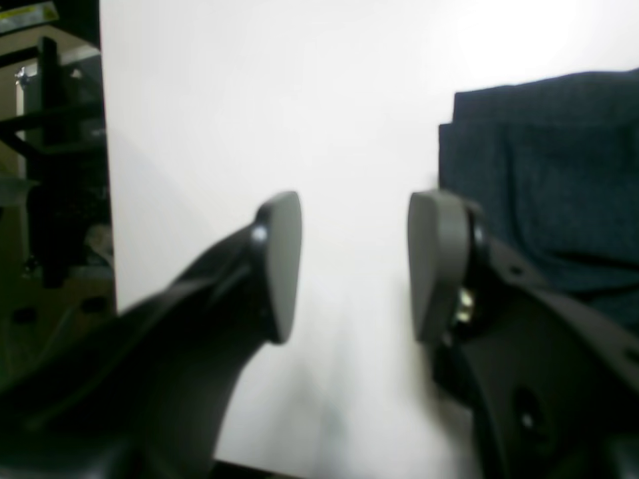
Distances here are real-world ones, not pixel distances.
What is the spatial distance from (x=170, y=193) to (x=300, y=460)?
166 millimetres

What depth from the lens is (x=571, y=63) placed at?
0.443 feet

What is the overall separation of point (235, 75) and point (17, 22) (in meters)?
0.49

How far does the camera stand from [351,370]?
178 millimetres

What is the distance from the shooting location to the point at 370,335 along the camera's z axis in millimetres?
173

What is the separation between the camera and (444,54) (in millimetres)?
155

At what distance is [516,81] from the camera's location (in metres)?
0.14

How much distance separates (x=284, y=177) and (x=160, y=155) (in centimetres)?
8.5

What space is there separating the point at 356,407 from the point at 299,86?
16.3 cm

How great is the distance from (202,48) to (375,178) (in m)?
0.13

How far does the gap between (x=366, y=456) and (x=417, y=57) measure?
0.19m

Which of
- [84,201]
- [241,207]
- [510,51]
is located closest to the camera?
[510,51]

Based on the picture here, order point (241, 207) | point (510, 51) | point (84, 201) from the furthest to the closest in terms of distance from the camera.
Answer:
1. point (84, 201)
2. point (241, 207)
3. point (510, 51)

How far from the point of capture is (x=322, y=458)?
0.19 m

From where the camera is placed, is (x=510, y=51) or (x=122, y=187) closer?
(x=510, y=51)

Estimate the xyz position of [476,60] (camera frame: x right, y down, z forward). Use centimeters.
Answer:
(6.8, -7.8, 15.0)

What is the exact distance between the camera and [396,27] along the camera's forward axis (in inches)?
6.42

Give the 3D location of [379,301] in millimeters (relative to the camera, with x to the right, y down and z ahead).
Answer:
(29, 30, 171)

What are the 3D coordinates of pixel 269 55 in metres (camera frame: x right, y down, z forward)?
(-0.025, -0.095, 0.192)

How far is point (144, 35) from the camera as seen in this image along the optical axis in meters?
0.23

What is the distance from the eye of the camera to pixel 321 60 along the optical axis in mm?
179

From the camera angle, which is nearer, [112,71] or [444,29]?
[444,29]
